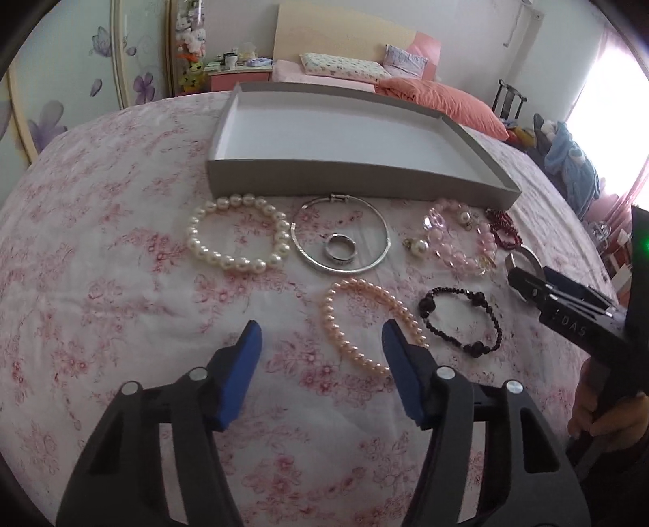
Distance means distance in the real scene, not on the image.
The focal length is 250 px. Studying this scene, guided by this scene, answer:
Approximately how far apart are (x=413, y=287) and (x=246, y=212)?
0.13m

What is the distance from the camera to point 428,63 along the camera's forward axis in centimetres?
156.8

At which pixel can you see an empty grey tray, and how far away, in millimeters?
(357, 178), 177 millimeters

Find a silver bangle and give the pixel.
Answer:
[340, 266]

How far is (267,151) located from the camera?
212 mm

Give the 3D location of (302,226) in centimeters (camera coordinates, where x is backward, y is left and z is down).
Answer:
(-17.0, 1.5, -2.6)

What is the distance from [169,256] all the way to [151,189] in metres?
0.08

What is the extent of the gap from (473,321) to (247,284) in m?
0.15

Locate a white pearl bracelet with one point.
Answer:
[237,239]

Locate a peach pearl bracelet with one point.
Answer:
[365, 320]

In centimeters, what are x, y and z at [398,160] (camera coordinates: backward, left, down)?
(-24.6, -8.2, -11.3)

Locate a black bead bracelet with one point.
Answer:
[463, 320]

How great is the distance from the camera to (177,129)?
0.739 feet

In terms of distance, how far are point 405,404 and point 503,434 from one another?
0.04 meters

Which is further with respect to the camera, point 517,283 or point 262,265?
point 517,283

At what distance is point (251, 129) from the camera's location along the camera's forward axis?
23.3cm

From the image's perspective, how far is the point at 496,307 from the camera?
16.0cm

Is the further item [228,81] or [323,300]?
[228,81]

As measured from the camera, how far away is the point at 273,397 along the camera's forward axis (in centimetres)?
10.7

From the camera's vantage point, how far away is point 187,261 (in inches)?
5.46

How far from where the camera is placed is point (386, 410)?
0.11 metres

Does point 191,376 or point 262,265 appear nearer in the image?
point 191,376
